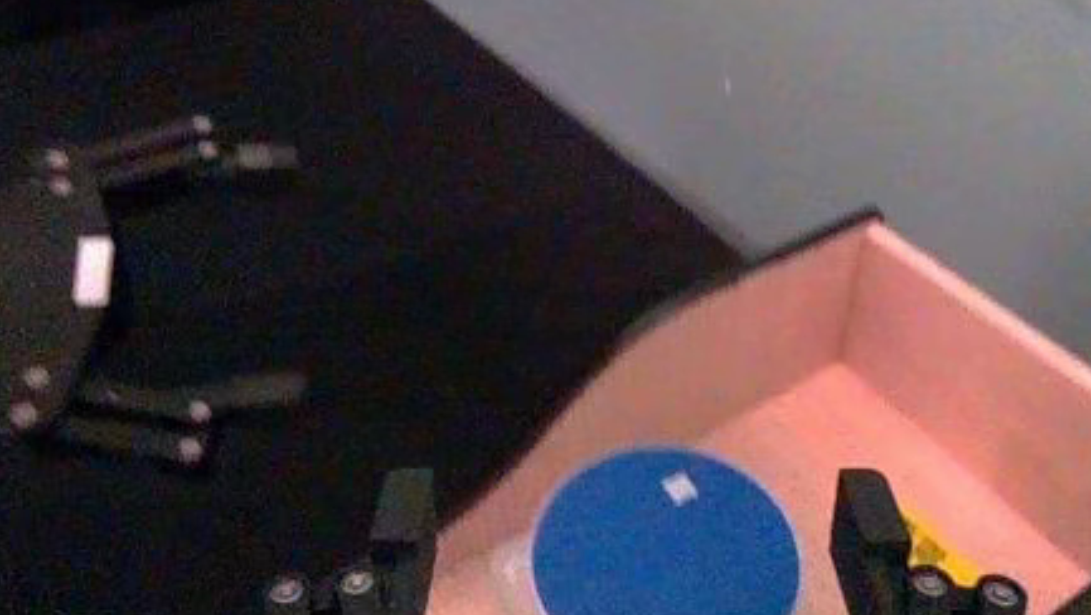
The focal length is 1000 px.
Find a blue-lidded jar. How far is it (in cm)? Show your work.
Location: (668, 568)
Endpoints: (532, 564), (799, 564)
Apparent size = 799 - 532 = 267 px
Actual size ≈ 5.2 cm
Depth = focal length · actual size / apparent size = 1000 · 5.2 / 267 = 19.5 cm
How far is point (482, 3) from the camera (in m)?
0.666
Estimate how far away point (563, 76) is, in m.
0.605
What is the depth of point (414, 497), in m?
0.151
